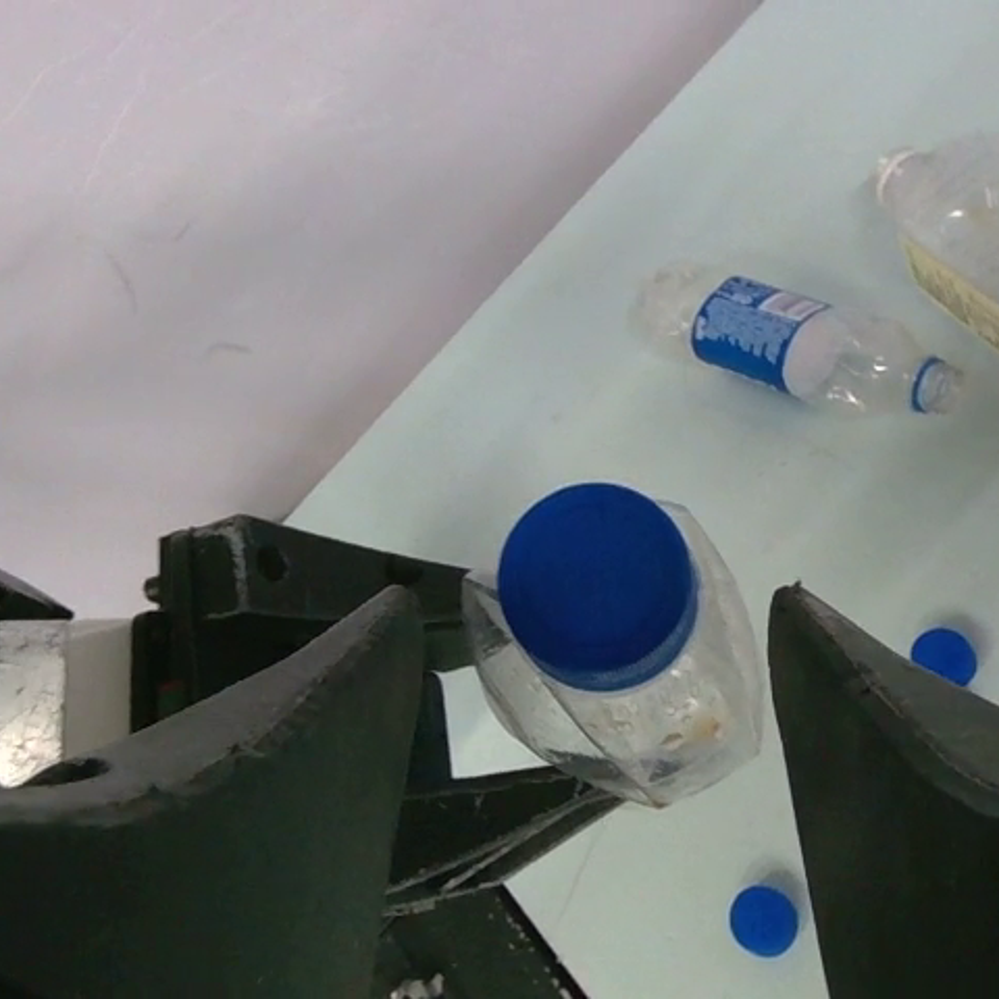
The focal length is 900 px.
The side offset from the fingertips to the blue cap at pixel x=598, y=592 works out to 0.1cm right.
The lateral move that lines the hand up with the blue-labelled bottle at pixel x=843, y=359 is 14.1cm right.
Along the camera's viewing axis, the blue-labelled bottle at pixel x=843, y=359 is 50.6cm out.
